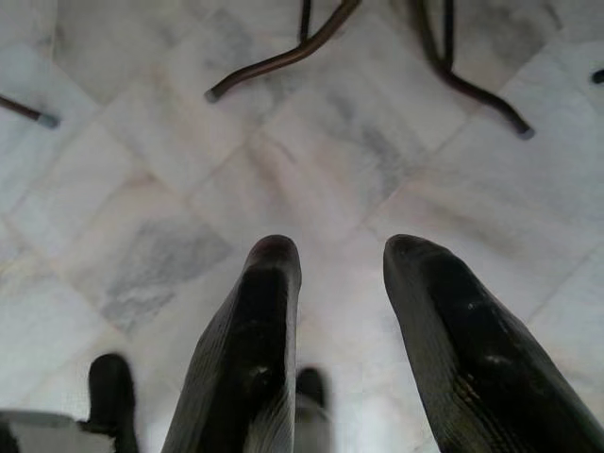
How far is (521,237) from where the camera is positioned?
0.69 metres

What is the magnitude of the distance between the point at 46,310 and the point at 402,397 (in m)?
0.65

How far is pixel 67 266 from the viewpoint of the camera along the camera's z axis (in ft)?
2.31

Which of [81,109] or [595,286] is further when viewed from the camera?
[81,109]

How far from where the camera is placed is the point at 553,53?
2.787 feet

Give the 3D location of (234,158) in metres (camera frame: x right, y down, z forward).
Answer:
(-0.135, -0.125, 0.747)

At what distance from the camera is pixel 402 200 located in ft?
2.34

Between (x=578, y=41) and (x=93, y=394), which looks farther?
(x=578, y=41)

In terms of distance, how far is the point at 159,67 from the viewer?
836mm

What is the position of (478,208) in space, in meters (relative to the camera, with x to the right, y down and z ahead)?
(0.332, -0.025, 0.709)

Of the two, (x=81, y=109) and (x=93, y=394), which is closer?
(x=93, y=394)

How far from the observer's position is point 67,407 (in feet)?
2.12

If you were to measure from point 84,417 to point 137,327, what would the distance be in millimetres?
169

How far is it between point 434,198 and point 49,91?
85.9 centimetres

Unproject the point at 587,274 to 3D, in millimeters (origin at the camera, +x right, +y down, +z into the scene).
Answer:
(511, 95, 672)

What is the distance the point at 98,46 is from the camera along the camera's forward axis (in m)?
0.86

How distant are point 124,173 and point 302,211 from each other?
0.37 meters

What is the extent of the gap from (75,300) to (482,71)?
0.95 m

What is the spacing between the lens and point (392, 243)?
100 mm

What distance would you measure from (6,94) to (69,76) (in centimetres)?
14.2

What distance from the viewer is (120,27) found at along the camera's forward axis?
867 millimetres
